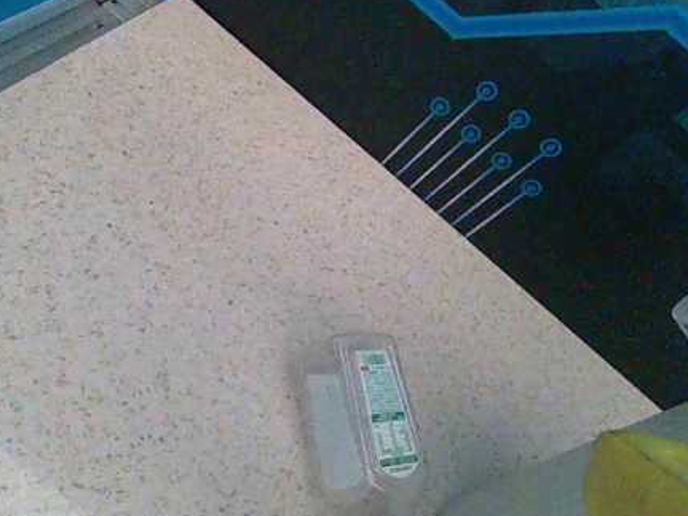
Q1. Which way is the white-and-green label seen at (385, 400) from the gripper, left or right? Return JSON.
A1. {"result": "right"}

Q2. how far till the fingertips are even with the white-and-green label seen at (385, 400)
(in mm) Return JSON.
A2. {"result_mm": 227}

